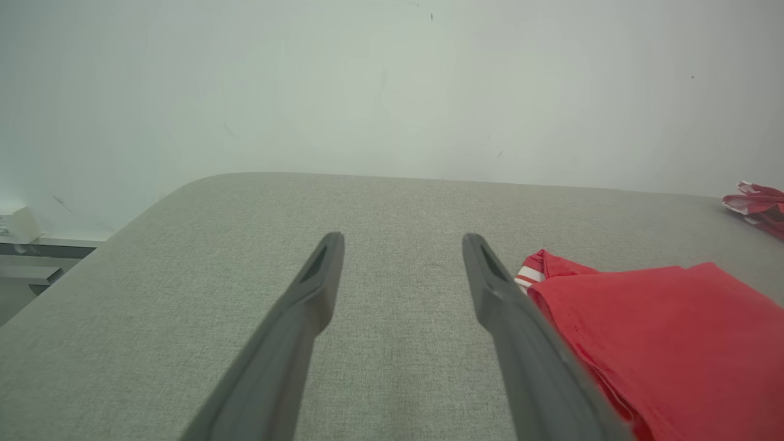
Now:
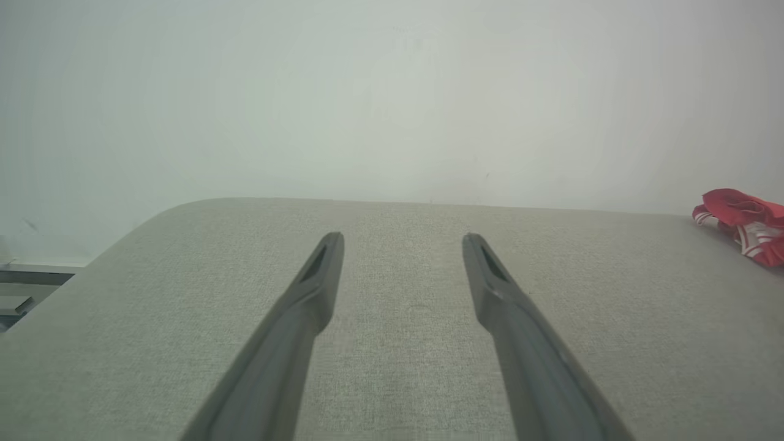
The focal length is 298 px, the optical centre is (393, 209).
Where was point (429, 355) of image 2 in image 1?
[441, 307]
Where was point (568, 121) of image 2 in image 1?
[582, 100]
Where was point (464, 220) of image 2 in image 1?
[476, 194]
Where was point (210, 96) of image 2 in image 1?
[227, 73]
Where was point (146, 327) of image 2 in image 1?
[178, 280]
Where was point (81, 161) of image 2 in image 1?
[104, 137]
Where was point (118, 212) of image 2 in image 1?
[140, 187]
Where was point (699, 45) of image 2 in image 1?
[719, 23]
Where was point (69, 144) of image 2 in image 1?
[92, 121]
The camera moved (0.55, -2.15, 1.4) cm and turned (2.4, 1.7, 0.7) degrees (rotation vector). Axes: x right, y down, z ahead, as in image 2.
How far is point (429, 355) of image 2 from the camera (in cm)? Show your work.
Match in image 1: (441, 307)
Lens distortion: small
With the camera's turn undone = (441, 307) rotated by (-2.4, -1.7, -0.7) degrees = (434, 320)
Disparity in y = 320 - 355 = -35 px
Pixels from centre = 320 - 209 = 111 px
Depth = (focal length · move down - pixels from centre · move ahead) / disparity = (298 · (-2.15) - 111 · 1.4) / (-35) = (-640.7 - 155.4) / (-35) = -796.1 / (-35) = 22.7 cm
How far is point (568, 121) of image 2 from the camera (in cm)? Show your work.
Match in image 1: (582, 100)
Lens distortion: small
With the camera's turn undone = (582, 100) rotated by (-2.4, -1.7, -0.7) degrees = (566, 114)
Disparity in y = 114 - 121 = -7 px, too small to triangulate
Depth ≈ 62.1 cm
